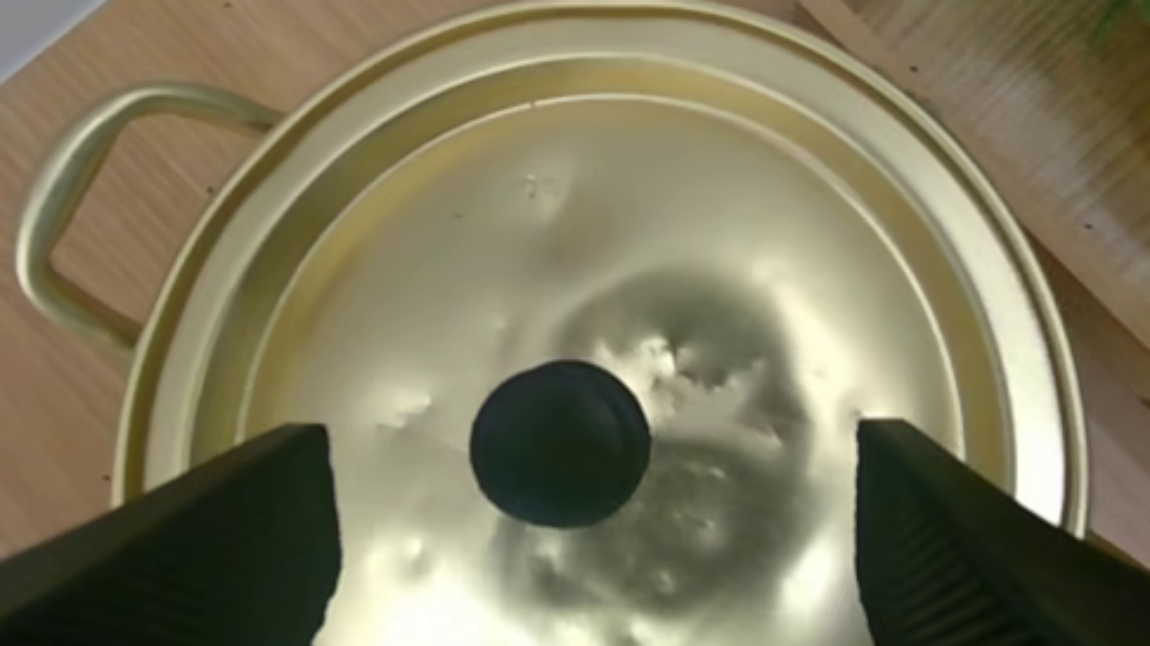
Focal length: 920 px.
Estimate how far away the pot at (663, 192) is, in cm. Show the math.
Actual size ≈ 16.9 cm
Edge pixels: (126, 399), (1077, 399)
Size in the image = 1077 - 126 = 951 px
Distance from the camera = focal length · actual size / size in the image = 920 · 16.9 / 951 = 16.3 cm
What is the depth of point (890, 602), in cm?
10.2
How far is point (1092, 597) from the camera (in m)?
0.07
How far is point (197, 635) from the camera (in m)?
0.09
